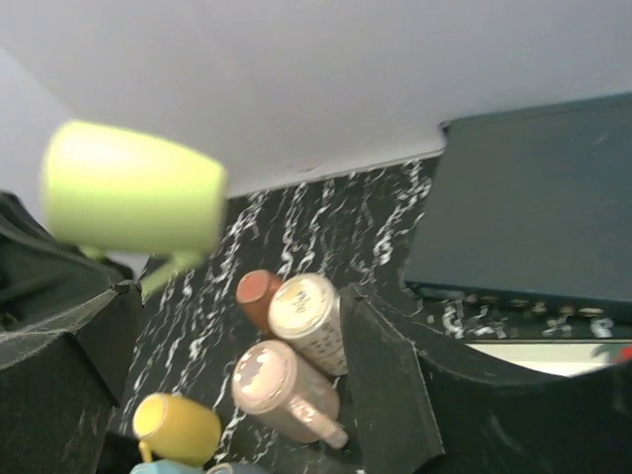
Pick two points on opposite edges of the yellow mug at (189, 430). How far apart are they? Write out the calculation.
Physical span ~ 12.0 cm
Endpoints: (133, 425), (220, 434)
Apparent span = sqrt((220 - 133)**2 + (434 - 425)**2) = 87 px
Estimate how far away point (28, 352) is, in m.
0.09
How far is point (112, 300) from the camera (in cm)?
12.1
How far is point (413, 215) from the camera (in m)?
0.64
